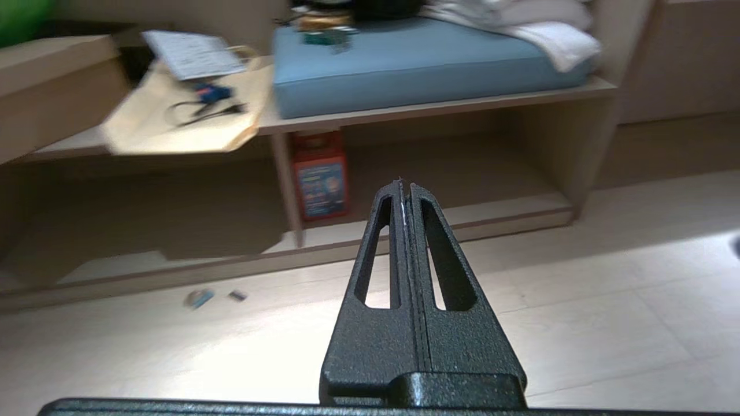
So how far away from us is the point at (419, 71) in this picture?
around 76.4 cm
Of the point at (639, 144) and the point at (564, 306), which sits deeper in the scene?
the point at (639, 144)
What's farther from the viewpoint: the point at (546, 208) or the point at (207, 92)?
the point at (546, 208)
